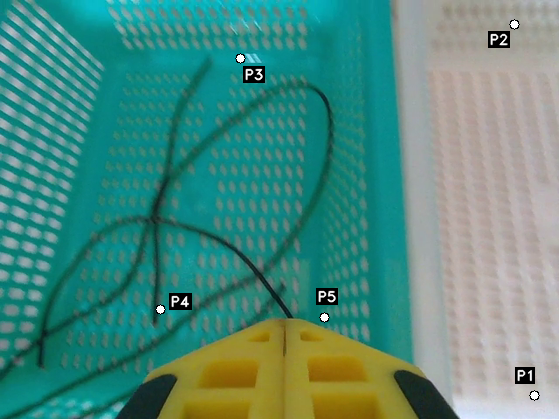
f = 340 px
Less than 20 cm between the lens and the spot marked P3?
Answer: no
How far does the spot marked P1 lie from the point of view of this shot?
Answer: 22 cm
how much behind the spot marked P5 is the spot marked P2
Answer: 5 cm
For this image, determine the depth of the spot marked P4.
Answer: 25 cm
